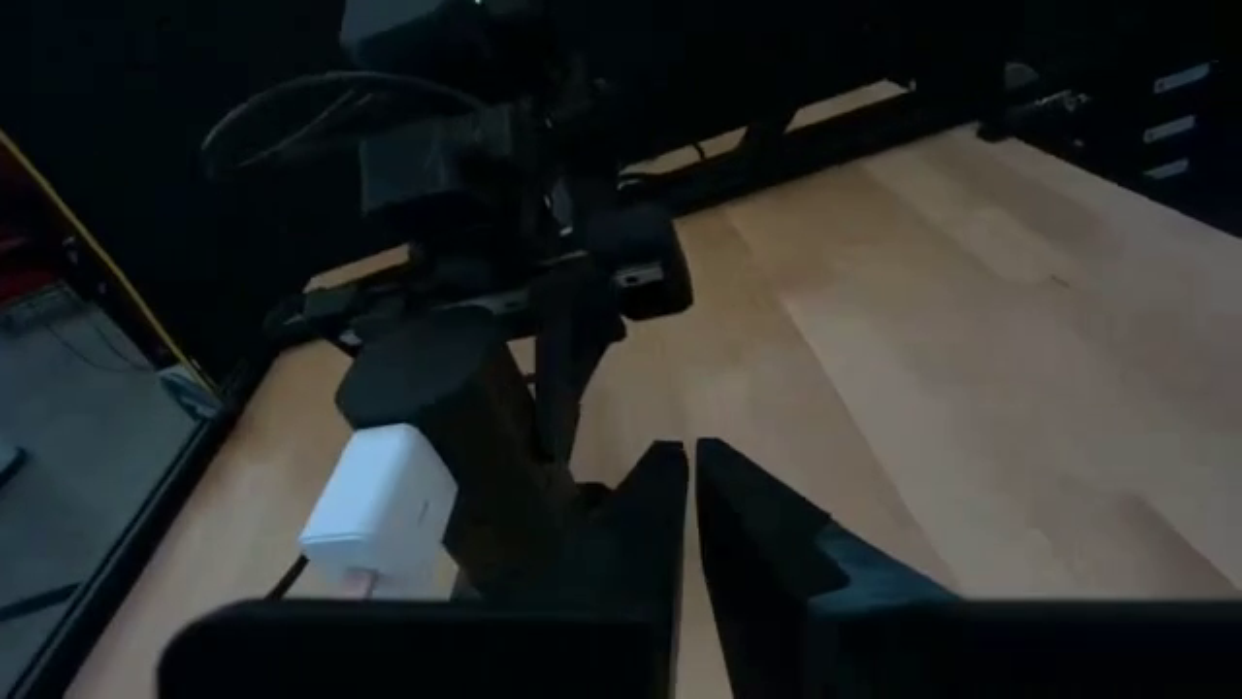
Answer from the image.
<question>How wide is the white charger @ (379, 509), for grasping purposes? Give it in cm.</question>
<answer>~4.2 centimeters</answer>
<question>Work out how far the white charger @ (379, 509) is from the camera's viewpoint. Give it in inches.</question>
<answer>~7.5 inches</answer>
